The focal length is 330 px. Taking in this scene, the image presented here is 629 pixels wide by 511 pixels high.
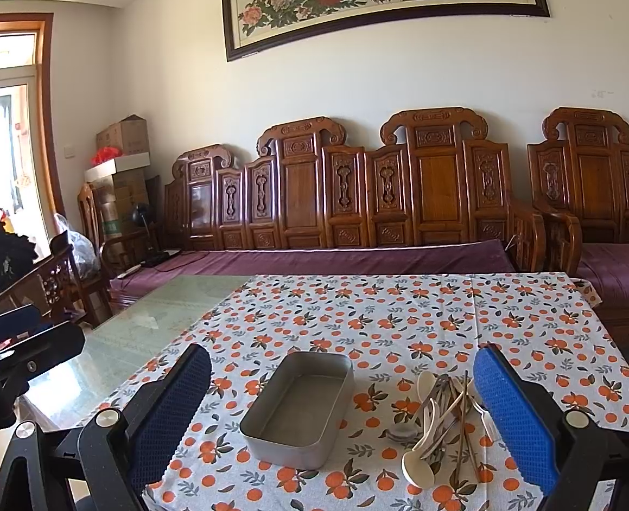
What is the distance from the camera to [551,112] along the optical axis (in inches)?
47.21

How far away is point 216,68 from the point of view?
1803 mm

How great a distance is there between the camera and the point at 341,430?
44.8 cm

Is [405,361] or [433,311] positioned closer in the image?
[405,361]

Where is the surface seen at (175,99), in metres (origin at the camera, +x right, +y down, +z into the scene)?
(-0.976, -1.065, 1.986)

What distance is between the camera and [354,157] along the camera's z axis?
1619mm

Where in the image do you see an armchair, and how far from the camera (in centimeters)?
[615,228], 109.7 centimeters

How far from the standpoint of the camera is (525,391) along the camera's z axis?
79 mm

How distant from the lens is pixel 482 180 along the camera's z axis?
1378 mm

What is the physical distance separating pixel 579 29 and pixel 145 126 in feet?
9.302

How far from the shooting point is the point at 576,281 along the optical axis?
0.793m

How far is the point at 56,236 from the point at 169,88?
4.486 ft

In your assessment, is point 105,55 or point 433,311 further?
point 105,55

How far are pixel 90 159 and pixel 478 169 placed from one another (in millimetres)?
2598

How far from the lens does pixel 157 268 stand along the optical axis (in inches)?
70.25

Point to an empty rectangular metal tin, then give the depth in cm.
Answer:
[297, 414], 49.5 cm

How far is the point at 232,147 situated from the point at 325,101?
65.1 cm

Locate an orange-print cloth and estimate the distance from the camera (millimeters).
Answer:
[399, 315], 746 millimeters

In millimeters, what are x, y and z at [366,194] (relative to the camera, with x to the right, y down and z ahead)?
(251, -301, 1615)

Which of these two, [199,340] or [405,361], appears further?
[199,340]
